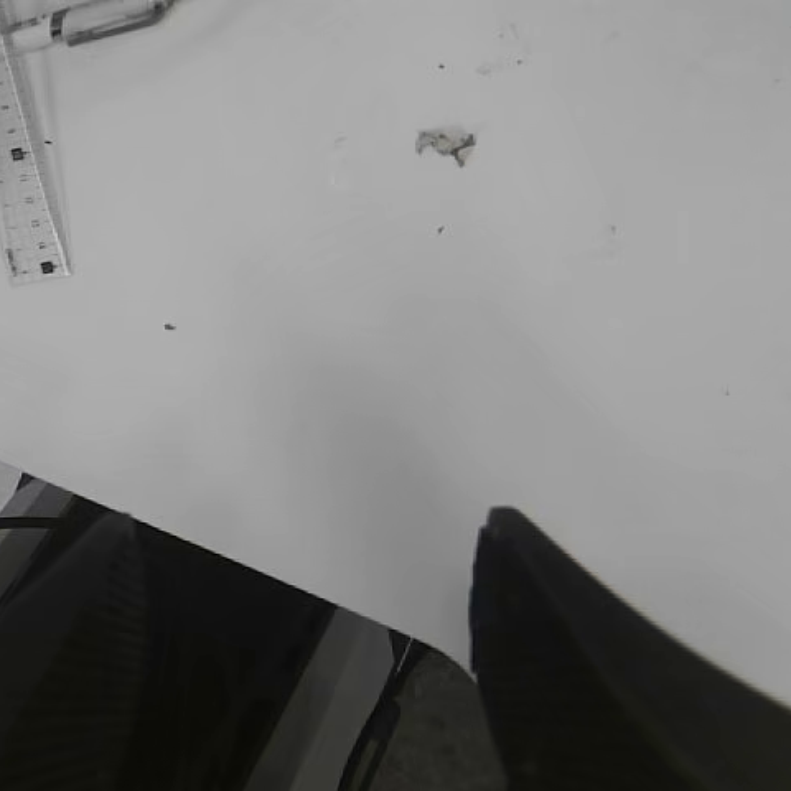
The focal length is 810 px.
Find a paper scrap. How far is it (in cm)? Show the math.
Position in the image: (444, 144)
Edge pixels: (419, 134), (471, 151)
Span in pixels = √((471 - 419)² + (151 - 134)²) = 55 px
Physical span ≈ 2.2 cm
Distance from the camera = focal length × physical span / span in pixels = 810 × 2.2 / 55 = 32.4 cm
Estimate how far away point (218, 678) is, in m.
0.67
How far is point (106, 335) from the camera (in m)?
0.36
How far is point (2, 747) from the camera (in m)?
0.07
